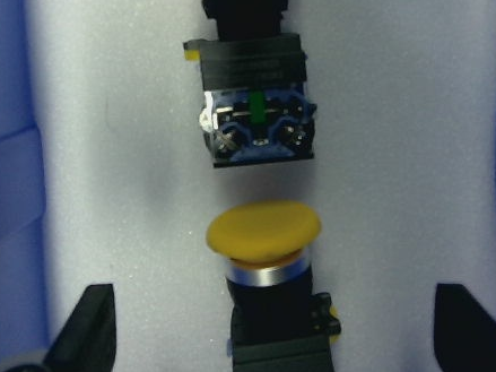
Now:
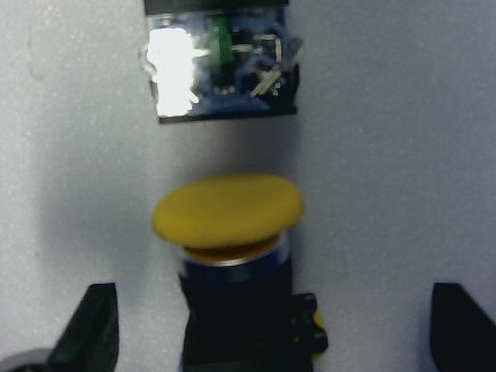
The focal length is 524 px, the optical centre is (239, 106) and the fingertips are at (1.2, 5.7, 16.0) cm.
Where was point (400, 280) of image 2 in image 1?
[396, 281]
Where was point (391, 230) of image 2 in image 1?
[388, 241]
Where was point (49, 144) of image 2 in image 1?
[121, 180]
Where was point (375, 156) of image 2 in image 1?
[374, 184]
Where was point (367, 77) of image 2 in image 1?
[366, 123]
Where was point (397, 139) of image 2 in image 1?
[390, 170]
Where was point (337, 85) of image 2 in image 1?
[343, 130]
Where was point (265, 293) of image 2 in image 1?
[292, 292]
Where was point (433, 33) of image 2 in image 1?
[415, 88]
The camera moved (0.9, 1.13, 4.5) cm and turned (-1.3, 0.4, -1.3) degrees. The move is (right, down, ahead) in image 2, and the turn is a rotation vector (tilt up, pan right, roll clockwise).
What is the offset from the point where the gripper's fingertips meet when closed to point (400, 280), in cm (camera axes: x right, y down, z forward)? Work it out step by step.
Same point in image 1: (396, 281)
Lens distortion: small
Corrected for the turn = (396, 281) rotated by (1.3, -0.4, 1.3) degrees = (387, 271)
Shift in x = 387 − 400 = -13 px
Pixels from centre = 387 − 239 = 148 px
Depth = (focal length × move right − pixels from centre × move ahead) / shift = (524 × 0.9 − 148 × 4.5) / (-13) = (471.6 − 666) / (-13) = -194.4 / (-13) = 15.0 cm
Right of the camera = (x − centre x) × depth / focal length = (400 − 239) × 15.0 / 524 = 4.6 cm
Down from the camera = (y − centre y) × depth / focal length = (280 − 106) × 15.0 / 524 = 5.0 cm
From the fingertips = (right, down, depth) − fingertips = (4.6, 5.0, 15.0) − (1.2, 5.7, 16.0) = (3.4, -0.7, -1.0) cm
If I closed now, would that point be between the fingertips? maybe
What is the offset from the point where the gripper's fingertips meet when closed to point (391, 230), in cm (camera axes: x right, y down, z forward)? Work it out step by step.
Same point in image 1: (388, 241)
Lens distortion: small
Corrected for the turn = (388, 241) rotated by (1.3, -0.4, 1.3) degrees = (380, 231)
Shift in x = 380 − 391 = -11 px
Pixels from centre = 380 − 239 = 141 px
Depth = (focal length × move right − pixels from centre × move ahead) / shift = (524 × 0.9 − 141 × 4.5) / (-11) = (471.6 − 634.5) / (-11) = -162.9 / (-11) = 14.8 cm
Right of the camera = (x − centre x) × depth / focal length = (391 − 239) × 14.8 / 524 = 4.3 cm
Down from the camera = (y − centre y) × depth / focal length = (230 − 106) × 14.8 / 524 = 3.5 cm
From the fingertips = (right, down, depth) − fingertips = (4.3, 3.5, 14.8) − (1.2, 5.7, 16.0) = (3.1, -2.2, -1.2) cm
If I closed now, would that point be between the fingertips? no
